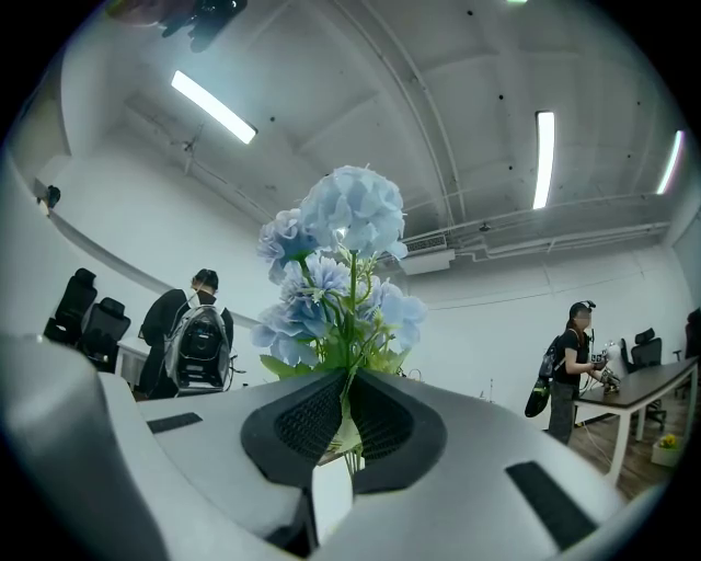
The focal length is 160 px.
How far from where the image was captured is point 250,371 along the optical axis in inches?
91.88

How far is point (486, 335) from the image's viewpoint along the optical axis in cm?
221.4

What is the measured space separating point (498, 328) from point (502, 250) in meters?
1.265

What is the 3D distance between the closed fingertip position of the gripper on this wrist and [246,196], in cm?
300.3

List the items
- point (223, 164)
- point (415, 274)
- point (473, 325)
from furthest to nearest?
point (415, 274) → point (473, 325) → point (223, 164)

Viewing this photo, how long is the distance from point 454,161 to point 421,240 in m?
1.308

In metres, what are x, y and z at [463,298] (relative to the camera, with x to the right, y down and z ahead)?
(2.083, 0.258, 2.677)

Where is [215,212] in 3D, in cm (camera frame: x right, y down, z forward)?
(-220.6, -118.7, 213.1)

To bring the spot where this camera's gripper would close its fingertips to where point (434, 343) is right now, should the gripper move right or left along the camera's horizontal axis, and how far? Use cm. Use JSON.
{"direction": "right", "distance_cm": 153.0}

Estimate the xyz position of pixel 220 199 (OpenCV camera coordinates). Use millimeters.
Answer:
(-2200, -1439, 2203)

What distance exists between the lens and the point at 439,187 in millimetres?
2130

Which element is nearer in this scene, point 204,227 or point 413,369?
point 204,227

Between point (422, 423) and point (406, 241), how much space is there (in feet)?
9.403

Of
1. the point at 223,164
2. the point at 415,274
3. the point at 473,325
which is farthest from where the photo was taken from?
the point at 415,274

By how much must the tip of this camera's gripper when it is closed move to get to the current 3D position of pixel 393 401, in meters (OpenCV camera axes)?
(0.029, 0.005, -0.036)

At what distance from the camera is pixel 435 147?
169.1 centimetres

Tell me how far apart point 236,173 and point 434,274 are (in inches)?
159.50

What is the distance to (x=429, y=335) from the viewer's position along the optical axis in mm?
2808

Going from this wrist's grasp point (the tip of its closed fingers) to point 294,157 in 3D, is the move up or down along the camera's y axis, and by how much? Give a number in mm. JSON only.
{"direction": "up", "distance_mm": 1845}

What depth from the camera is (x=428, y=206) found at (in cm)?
250.1

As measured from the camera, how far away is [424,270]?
310.6 centimetres

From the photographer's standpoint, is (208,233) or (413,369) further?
(413,369)

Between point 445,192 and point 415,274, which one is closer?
point 445,192

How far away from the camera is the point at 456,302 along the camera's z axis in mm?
2738

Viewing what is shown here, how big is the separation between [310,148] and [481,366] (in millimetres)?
4141

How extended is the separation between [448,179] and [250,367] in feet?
14.338

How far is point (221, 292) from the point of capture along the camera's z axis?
217.2 centimetres
